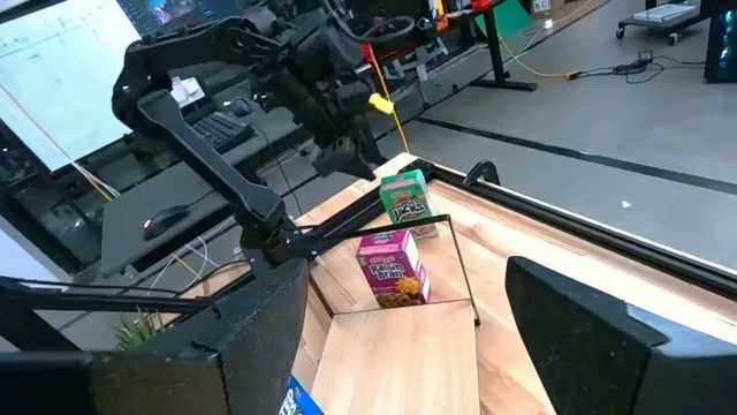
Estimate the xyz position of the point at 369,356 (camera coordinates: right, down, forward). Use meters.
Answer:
(-0.010, 0.185, 0.463)

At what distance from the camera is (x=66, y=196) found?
10.992 feet

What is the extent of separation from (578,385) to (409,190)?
55.3 centimetres

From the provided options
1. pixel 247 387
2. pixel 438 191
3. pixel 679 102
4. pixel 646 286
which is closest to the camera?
pixel 247 387

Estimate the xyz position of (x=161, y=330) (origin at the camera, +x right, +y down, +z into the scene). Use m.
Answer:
(-0.365, 0.208, 0.629)

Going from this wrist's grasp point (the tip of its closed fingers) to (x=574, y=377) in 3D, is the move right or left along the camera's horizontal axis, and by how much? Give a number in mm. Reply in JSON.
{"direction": "right", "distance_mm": 30}

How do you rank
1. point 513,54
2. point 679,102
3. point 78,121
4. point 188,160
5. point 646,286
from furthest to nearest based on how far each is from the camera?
point 513,54
point 78,121
point 679,102
point 188,160
point 646,286

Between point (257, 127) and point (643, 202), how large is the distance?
6.208ft

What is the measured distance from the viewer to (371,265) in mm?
516

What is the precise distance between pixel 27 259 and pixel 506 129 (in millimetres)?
4138

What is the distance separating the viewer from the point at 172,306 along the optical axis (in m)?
0.659

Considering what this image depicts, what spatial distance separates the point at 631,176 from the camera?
81.73 inches

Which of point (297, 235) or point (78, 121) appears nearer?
point (297, 235)

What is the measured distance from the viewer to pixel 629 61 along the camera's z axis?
10.631ft

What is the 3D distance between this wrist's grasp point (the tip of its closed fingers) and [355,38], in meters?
0.434

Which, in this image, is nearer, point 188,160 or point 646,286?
point 646,286

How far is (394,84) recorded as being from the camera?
3.991 metres

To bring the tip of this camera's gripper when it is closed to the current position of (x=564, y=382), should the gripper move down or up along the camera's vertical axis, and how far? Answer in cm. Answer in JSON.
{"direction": "down", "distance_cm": 1.8}

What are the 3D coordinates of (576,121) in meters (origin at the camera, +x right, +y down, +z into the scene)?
(1.475, -0.638, 2.752)

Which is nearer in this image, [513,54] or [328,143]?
[328,143]

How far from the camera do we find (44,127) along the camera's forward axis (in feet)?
9.892

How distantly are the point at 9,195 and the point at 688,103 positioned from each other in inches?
207.95

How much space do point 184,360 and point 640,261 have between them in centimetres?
58.0

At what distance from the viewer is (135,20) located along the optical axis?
3.985ft

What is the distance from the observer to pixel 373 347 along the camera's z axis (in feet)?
1.549

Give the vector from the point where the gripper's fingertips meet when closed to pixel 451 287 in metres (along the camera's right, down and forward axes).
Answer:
(0.104, 0.103, 0.463)

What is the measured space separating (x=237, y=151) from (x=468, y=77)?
3.602 metres
